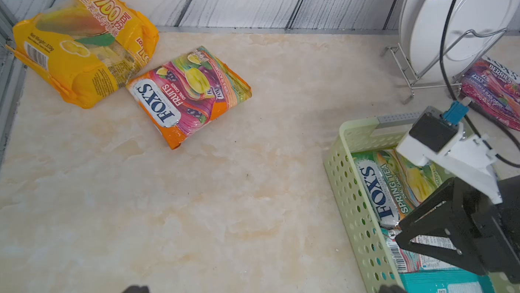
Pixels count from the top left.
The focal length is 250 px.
- To grab the green candy packet at x=392, y=185, do I steer left or right?
- Right.
- Depth estimate for the green candy packet at x=392, y=185, please. Answer in centimetres.
- 36.3 centimetres.
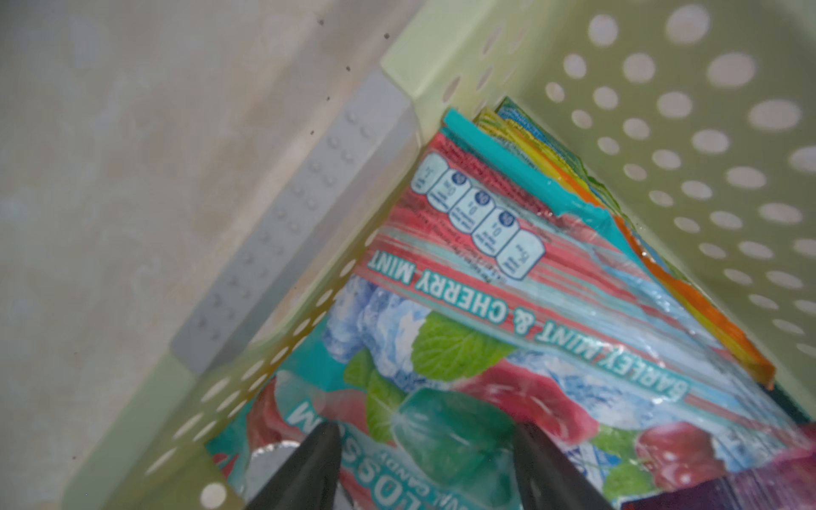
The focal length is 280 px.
- To grab the teal packet at x=485, y=344, do I steer left or right?
- Right.
- Depth estimate for the teal packet at x=485, y=344, please. Answer in centimetres.
- 7.5 centimetres.
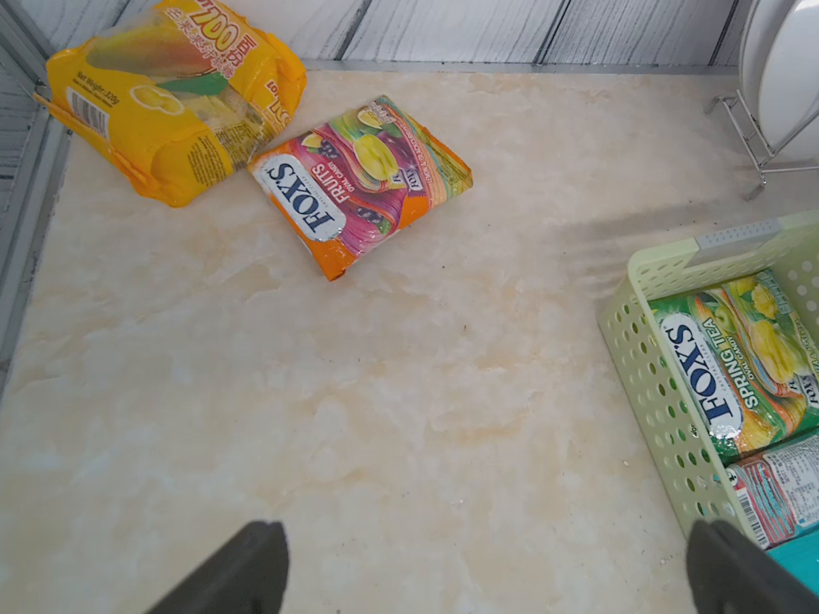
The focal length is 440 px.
- To grab the orange-pink packet, do I steer left or right?
- Left.
- Depth estimate for the orange-pink packet, please. Answer in centimetres.
- 38.0 centimetres.
